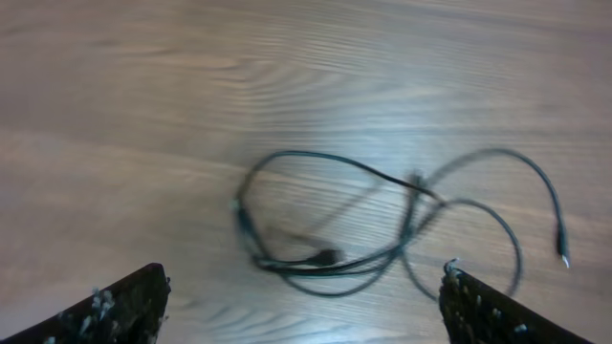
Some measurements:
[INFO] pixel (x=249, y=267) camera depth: 359 millimeters
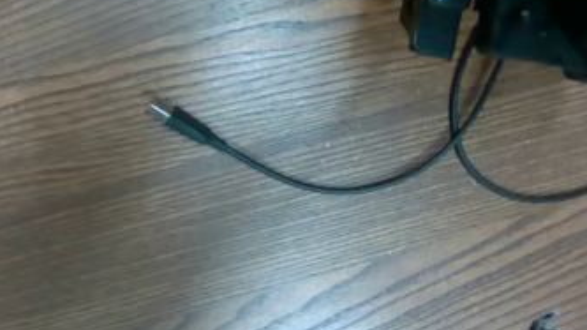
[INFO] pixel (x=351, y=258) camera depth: 366 millimeters
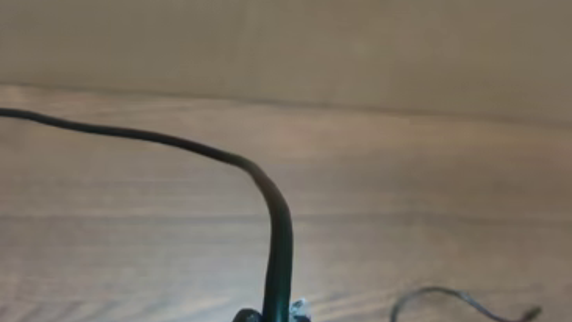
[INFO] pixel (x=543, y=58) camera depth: 665 millimeters
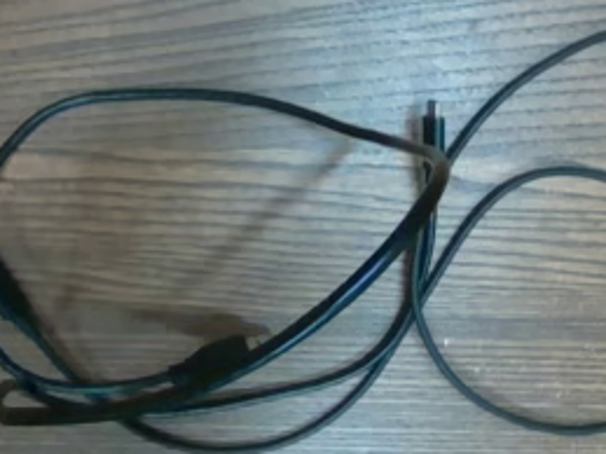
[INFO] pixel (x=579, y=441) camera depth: 357 millimeters
